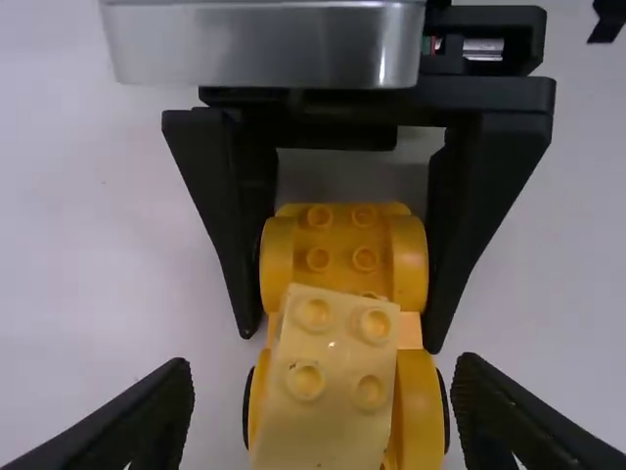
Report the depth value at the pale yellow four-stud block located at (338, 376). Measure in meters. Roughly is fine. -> About 0.10 meters
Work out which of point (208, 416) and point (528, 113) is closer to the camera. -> Point (528, 113)
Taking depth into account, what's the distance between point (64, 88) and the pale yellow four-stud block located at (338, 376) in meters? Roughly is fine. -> About 0.21 meters
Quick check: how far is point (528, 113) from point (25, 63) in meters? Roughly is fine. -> About 0.25 meters
